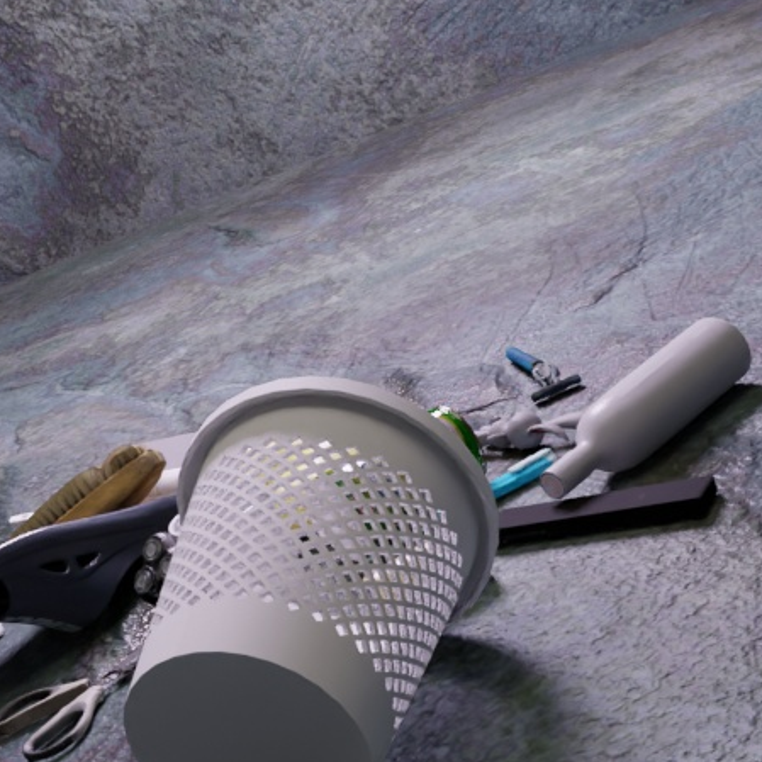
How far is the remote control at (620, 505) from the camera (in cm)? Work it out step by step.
Opposite edges: (499, 529), (716, 494)
True span across the view ≈ 14.2 cm
Apparent span = √((716 − 499)² + (529 − 494)²) = 220 px
Focal length ≈ 1560 px
Depth = focal length × true span / apparent span = 1560 × 14.2 / 220 = 100.7 cm
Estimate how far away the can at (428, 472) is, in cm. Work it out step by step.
Opposite edges: (315, 402), (489, 562)
True span across the view ≈ 17.2 cm
Apparent span = √((489 − 315)² + (562 − 402)²) = 236 px
Depth = focal length × true span / apparent span = 1560 × 17.2 / 236 = 113.7 cm
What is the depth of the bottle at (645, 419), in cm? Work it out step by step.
Opposite edges: (543, 491), (740, 331)
True span across the view ≈ 17.4 cm
Apparent span = √((740 − 543)² + (491 − 331)²) = 254 px
Depth = focal length × true span / apparent span = 1560 × 17.4 / 254 = 106.9 cm
